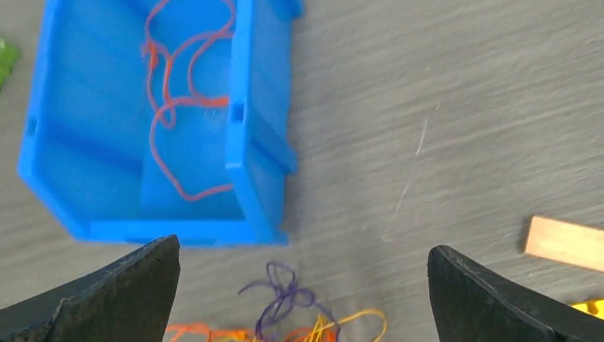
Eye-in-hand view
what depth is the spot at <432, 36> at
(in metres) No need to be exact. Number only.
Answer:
0.35
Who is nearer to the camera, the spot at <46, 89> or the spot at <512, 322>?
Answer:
spot at <512, 322>
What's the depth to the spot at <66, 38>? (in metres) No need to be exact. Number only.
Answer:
0.31
